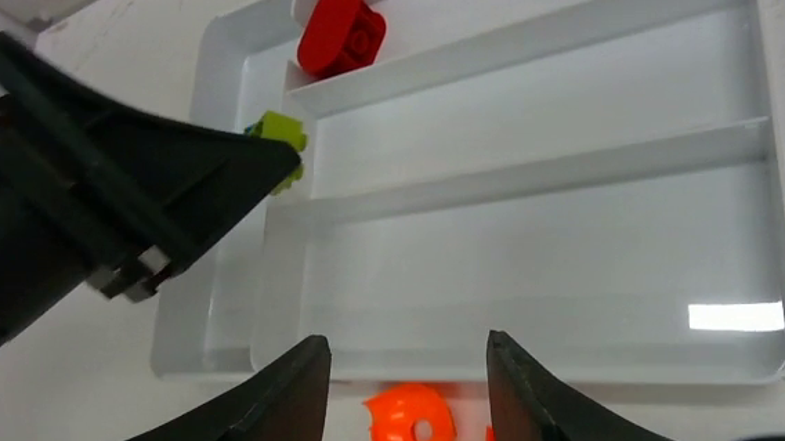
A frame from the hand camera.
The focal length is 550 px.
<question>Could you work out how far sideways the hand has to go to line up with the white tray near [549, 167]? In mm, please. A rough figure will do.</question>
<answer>right: 65</answer>
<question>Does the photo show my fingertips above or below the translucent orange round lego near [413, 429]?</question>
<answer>above</answer>
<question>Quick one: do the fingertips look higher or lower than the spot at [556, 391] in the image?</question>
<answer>higher</answer>
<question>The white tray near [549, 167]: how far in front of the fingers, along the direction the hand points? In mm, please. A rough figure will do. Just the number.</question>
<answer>126</answer>
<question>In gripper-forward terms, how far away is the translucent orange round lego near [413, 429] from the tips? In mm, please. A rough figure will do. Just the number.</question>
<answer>40</answer>
